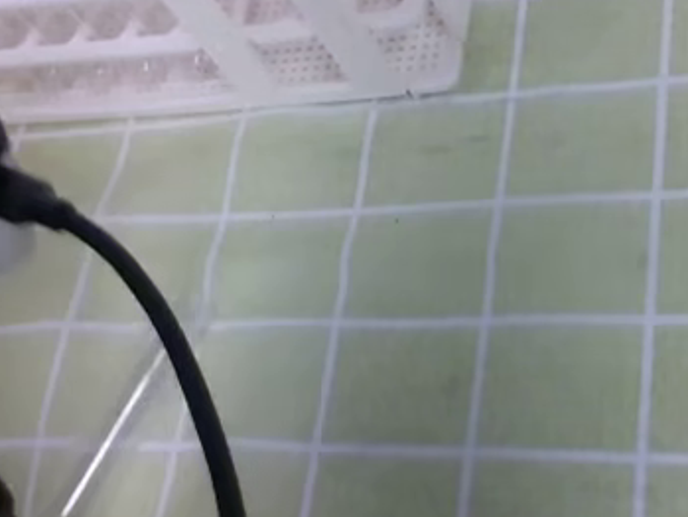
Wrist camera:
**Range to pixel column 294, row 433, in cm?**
Roughly 35.0 cm from the viewpoint.

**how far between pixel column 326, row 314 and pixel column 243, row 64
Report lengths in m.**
Estimated: 0.088 m.

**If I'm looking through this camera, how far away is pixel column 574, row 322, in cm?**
That's 33.1 cm.

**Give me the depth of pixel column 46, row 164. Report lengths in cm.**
Its depth is about 43.7 cm.

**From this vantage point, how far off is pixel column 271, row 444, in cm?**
35.1 cm from the camera.

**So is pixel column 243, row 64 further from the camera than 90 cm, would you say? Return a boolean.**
False

